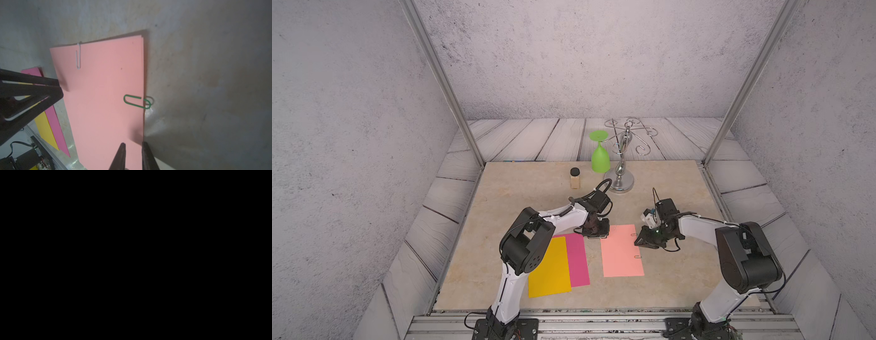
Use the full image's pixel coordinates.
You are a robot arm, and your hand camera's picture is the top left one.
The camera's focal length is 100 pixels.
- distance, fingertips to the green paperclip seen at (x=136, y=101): 44 millimetres
